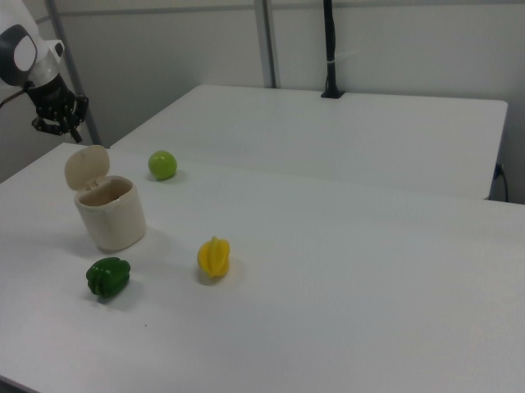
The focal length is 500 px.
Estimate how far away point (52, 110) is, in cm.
104.5
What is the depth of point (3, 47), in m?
0.82
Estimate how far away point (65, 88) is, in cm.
102.4
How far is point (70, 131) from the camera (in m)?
1.10
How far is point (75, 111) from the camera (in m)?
1.10
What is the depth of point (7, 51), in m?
0.83
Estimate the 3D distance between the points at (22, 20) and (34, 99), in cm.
16.9
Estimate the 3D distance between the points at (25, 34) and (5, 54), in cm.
6.4
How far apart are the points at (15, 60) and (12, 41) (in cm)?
3.3
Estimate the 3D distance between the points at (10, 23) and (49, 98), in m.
0.18
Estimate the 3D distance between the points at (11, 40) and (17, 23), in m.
0.06
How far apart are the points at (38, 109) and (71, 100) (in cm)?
7.0
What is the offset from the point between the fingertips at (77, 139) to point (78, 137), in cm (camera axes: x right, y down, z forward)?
0.8, -0.4, -1.6
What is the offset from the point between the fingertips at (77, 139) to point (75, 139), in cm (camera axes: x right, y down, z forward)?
0.1, 0.2, -1.8
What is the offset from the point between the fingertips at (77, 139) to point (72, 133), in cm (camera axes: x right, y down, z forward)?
0.1, -1.1, -3.1
